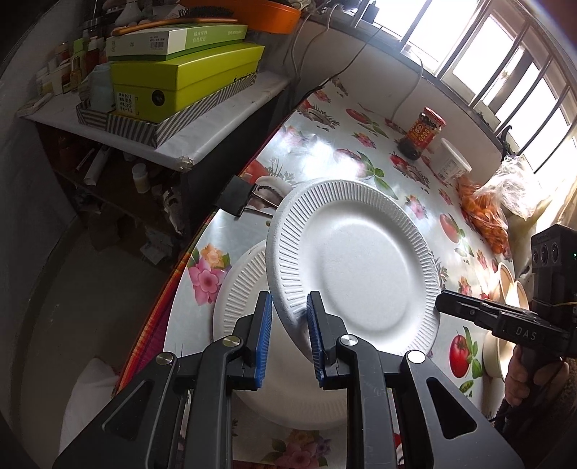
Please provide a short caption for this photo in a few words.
Tableware on a floral tablecloth
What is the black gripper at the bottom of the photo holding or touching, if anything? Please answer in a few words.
The rim of a white plate
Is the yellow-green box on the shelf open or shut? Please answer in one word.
Shut
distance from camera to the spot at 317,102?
43.6cm.
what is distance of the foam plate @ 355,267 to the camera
16.4cm.
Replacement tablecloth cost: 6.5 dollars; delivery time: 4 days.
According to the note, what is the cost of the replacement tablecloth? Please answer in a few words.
6.5 dollars
